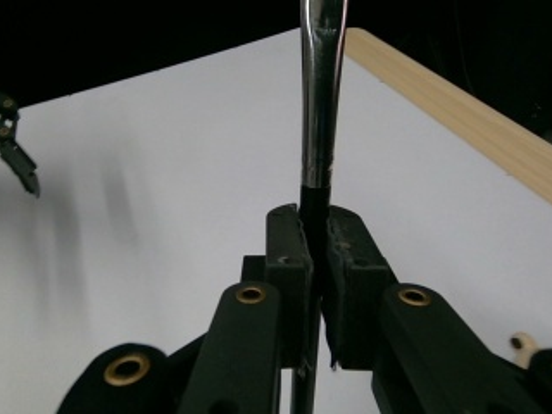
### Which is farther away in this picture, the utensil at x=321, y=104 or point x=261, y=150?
point x=261, y=150

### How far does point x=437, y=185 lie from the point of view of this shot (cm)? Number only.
35.5

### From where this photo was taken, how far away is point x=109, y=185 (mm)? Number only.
393

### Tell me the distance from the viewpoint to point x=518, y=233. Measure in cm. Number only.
31.3

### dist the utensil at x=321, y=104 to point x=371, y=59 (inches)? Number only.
21.1

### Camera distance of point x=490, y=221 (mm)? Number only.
323

